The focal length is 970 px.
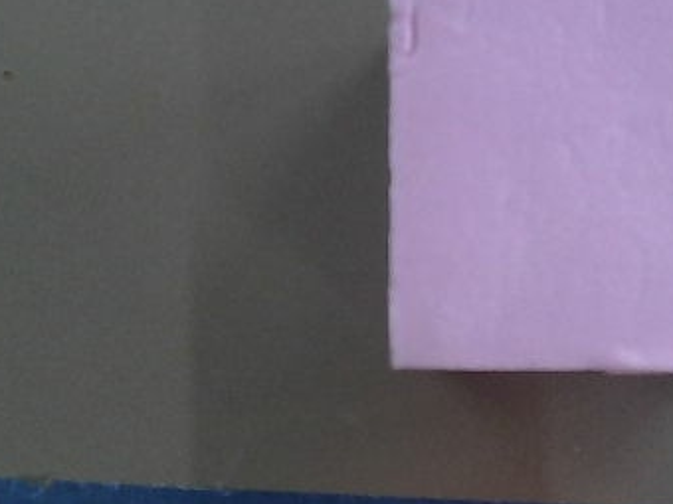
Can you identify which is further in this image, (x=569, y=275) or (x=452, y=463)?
(x=452, y=463)

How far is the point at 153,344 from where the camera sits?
0.18 metres

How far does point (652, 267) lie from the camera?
112 mm

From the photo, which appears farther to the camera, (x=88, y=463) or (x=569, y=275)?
(x=88, y=463)

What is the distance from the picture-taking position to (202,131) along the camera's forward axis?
18.4 cm

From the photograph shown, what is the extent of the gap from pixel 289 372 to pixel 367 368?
14 mm

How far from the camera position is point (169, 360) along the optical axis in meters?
0.18

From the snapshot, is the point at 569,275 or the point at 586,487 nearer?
the point at 569,275

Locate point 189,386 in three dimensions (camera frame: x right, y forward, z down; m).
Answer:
(-0.026, 0.182, 0.024)

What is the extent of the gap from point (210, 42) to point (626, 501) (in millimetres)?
113

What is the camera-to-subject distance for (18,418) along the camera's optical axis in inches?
7.31

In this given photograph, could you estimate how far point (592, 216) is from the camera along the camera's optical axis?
0.11m

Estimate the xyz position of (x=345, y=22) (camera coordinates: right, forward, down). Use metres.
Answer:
(0.002, 0.181, -0.042)

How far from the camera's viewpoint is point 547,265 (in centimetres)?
11.4

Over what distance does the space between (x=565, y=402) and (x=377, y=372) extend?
0.04 metres

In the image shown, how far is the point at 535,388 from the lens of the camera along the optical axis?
0.565ft

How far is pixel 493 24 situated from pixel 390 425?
0.278 ft

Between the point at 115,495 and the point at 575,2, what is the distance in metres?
0.12

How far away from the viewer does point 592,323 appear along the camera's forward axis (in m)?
0.11

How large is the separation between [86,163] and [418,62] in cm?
8.8

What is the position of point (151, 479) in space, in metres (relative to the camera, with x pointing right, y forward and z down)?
(-0.033, 0.182, 0.041)
